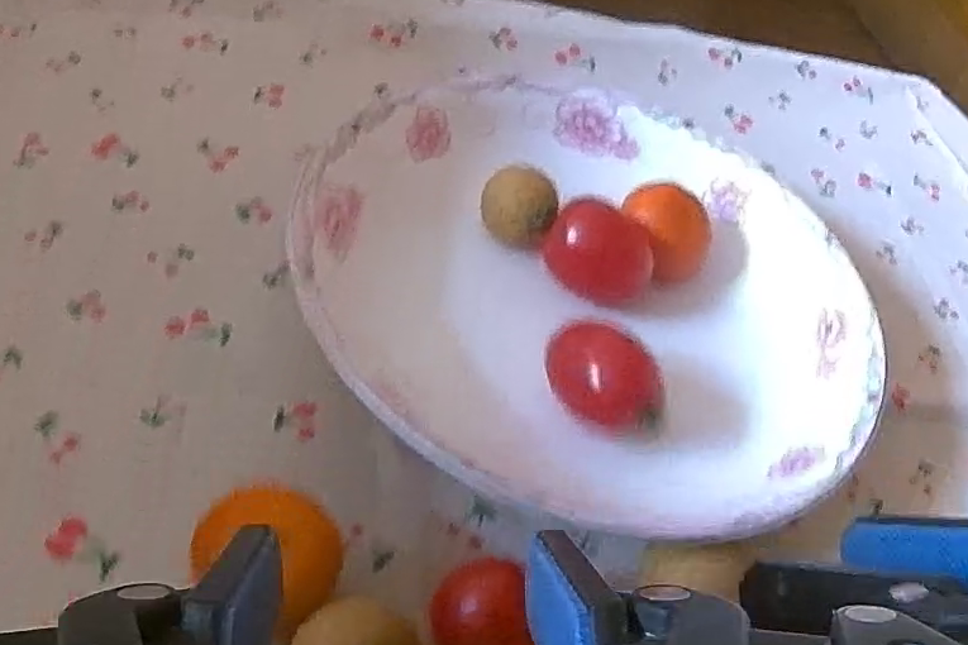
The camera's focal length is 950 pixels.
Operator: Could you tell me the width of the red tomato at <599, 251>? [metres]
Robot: Roughly 0.035m
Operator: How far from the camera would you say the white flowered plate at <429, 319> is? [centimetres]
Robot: Roughly 27.9cm
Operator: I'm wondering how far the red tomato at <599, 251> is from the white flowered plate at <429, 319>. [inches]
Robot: Roughly 2.2in
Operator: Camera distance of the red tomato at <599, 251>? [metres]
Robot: Roughly 0.280m
